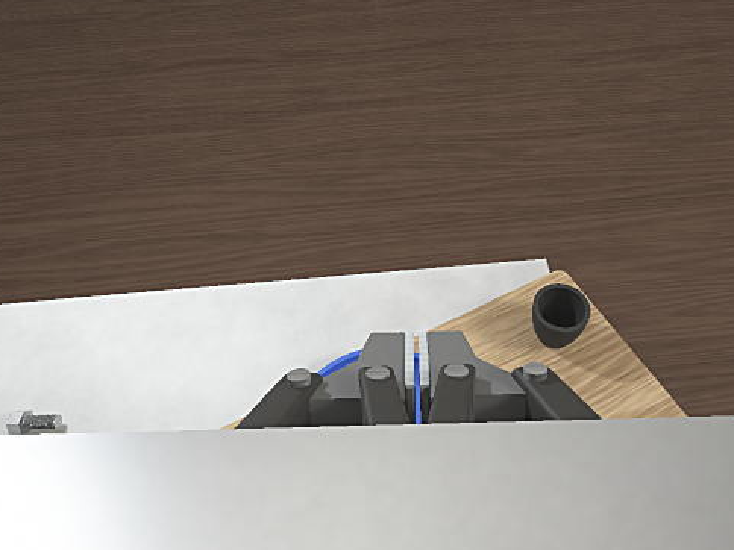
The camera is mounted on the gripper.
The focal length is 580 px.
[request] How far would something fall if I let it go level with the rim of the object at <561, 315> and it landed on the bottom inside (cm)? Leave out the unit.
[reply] 4.6
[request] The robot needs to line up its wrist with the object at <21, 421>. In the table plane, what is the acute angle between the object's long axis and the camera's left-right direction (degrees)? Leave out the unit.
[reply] 2
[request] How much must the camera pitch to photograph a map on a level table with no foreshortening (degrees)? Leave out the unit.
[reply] 35
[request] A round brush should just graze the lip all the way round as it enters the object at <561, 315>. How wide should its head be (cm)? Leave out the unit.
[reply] 4.2
